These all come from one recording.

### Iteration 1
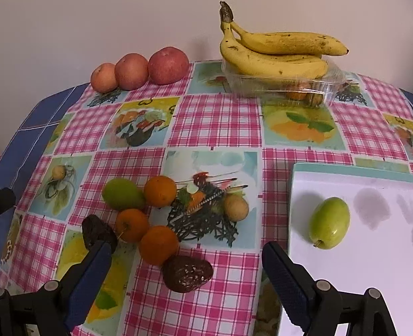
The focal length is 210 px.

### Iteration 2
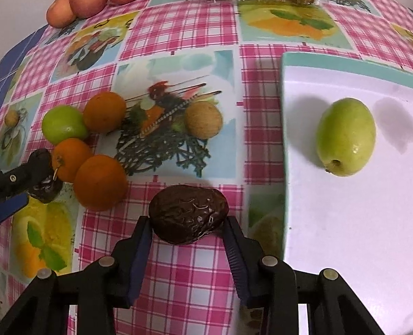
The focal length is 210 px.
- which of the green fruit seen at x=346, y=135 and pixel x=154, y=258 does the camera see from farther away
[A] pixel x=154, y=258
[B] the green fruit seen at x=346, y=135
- A
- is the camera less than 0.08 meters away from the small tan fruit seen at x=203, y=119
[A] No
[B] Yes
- A
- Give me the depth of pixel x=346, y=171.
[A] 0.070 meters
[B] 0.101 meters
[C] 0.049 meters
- B
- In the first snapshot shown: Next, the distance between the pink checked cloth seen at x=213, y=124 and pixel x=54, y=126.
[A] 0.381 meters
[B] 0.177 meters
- A
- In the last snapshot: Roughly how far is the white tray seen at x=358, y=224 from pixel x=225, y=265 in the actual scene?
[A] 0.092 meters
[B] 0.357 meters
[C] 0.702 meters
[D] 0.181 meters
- A
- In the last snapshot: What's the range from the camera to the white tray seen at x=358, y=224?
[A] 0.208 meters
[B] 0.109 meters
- B
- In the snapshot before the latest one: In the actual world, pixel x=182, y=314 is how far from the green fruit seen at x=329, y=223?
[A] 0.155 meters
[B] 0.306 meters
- A
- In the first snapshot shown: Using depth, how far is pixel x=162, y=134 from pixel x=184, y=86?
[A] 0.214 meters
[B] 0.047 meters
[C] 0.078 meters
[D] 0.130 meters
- D
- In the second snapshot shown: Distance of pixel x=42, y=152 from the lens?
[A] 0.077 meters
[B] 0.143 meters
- B
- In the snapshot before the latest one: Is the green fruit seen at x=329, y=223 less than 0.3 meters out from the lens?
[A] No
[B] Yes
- B
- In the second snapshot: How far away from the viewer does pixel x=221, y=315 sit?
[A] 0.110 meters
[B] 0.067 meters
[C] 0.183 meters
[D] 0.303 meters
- A
